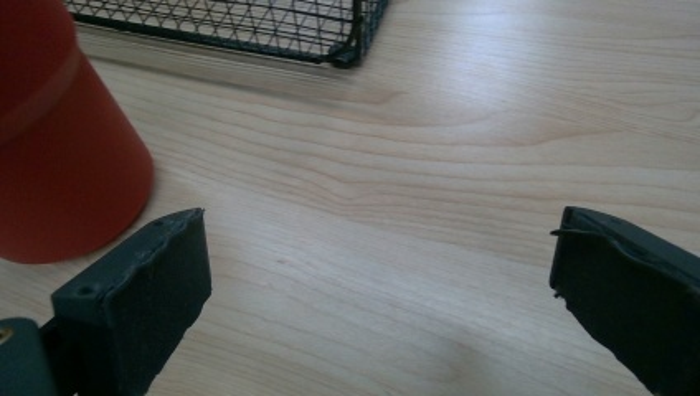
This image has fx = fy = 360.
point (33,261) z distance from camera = 14.4 cm
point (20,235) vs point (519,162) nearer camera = point (20,235)
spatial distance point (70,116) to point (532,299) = 17.3 cm
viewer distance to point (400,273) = 14.1 cm
